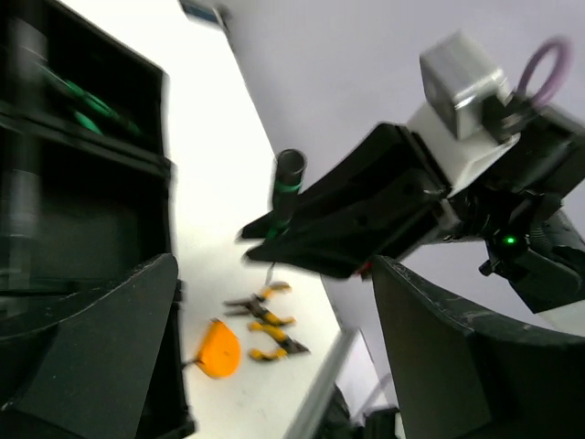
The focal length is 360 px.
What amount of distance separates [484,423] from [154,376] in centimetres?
35.5

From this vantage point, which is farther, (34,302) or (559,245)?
(559,245)

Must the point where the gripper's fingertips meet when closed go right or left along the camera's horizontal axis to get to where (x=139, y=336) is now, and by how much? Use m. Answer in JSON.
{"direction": "left", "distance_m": 0.041}

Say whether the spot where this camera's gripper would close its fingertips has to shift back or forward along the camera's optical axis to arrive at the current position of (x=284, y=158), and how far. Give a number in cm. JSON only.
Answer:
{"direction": "forward", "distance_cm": 4.3}

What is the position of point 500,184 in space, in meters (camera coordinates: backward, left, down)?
(-0.250, -0.151, -0.027)

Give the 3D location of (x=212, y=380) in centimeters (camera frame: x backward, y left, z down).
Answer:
(-43.6, 8.9, 19.2)

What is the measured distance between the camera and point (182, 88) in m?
0.536

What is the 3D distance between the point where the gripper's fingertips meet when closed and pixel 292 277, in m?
0.516

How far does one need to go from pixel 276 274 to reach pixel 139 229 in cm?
27.6

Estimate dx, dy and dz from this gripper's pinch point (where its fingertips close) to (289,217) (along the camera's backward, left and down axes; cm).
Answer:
(-7.8, -0.8, -2.0)

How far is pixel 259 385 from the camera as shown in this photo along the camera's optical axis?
505 millimetres

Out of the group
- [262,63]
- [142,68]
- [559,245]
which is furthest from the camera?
[262,63]

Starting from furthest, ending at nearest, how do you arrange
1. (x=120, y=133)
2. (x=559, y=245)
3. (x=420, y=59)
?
1. (x=120, y=133)
2. (x=559, y=245)
3. (x=420, y=59)

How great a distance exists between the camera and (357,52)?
2.218 ft

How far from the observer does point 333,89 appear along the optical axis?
714 mm

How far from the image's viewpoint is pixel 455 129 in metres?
0.197

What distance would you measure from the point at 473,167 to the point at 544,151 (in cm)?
6.2

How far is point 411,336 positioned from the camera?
10.2 centimetres

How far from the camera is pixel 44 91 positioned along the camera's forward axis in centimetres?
32.3

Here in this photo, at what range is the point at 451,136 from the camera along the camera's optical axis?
0.210 meters

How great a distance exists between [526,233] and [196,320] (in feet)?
1.165

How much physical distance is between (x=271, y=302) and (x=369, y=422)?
23.2 cm

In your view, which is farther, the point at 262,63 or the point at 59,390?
the point at 262,63

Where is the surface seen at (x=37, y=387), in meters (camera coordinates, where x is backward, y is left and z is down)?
(-0.069, 0.048, 0.032)

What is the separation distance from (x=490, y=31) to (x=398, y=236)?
546 mm

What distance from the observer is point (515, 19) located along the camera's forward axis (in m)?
0.567

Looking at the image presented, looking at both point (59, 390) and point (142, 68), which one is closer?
point (59, 390)
